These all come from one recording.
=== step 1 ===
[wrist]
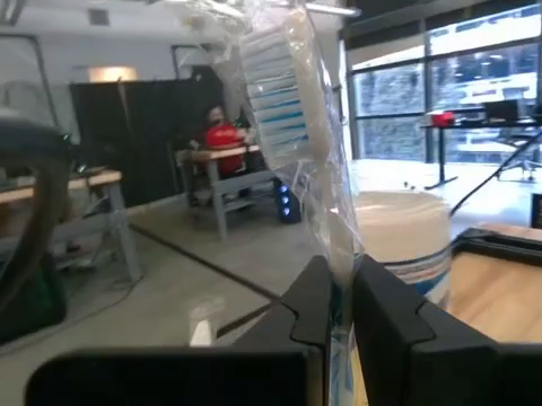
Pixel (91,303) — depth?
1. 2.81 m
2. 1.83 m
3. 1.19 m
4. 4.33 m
1
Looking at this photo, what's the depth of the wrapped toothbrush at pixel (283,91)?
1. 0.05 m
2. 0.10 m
2
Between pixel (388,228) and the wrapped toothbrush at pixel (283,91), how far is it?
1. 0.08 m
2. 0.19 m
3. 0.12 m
2
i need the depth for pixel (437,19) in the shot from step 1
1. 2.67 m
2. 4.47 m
2
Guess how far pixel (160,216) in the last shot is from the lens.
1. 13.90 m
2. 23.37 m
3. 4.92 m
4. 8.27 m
3
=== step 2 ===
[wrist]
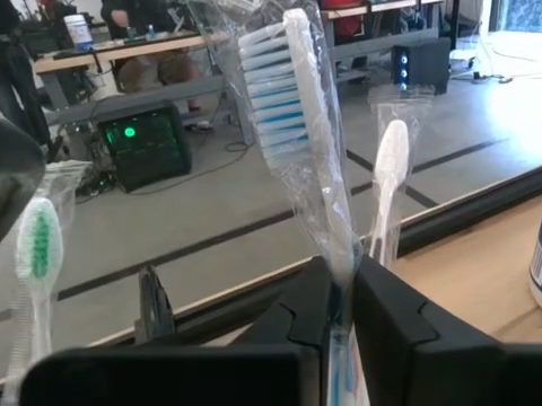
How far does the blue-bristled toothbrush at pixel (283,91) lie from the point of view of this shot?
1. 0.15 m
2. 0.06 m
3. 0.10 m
3
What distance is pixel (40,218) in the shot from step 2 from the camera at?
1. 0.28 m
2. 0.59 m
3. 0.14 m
3
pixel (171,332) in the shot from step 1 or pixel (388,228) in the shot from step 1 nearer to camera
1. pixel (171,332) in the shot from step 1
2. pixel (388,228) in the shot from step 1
2
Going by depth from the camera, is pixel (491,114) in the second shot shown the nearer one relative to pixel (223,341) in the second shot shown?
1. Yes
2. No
2
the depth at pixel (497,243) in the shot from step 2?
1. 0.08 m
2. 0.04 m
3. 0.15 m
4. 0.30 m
4
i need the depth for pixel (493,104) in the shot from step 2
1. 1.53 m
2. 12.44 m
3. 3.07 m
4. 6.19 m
3
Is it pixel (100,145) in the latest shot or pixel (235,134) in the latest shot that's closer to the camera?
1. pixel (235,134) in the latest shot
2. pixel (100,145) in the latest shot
2
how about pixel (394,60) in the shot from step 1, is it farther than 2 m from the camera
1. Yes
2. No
1
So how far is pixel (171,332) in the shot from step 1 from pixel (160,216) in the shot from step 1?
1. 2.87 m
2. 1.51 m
1
